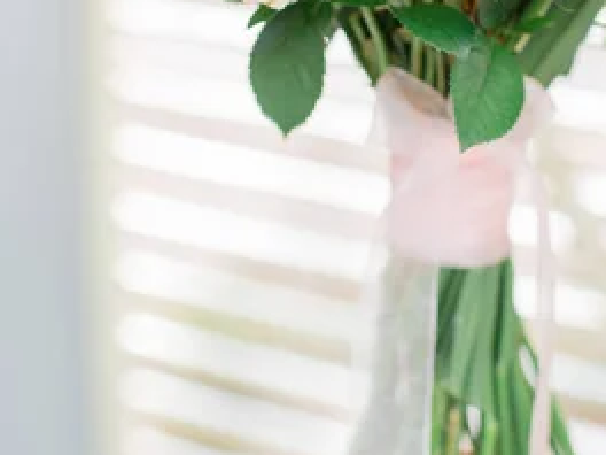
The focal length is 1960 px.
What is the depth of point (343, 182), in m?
1.049
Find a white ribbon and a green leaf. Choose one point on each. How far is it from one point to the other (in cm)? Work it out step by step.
White ribbon: at (400, 428), depth ≈ 75.2 cm
Green leaf: at (290, 65), depth ≈ 68.5 cm
Difference across the image ≈ 14.2 cm
Depth difference = 75.2 - 68.5 = 6.7 cm
Distance = √(difference across the image² + depth difference²) = √(14.2² + 6.7²) = 15.7 cm
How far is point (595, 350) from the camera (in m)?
1.003
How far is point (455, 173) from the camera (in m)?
0.731
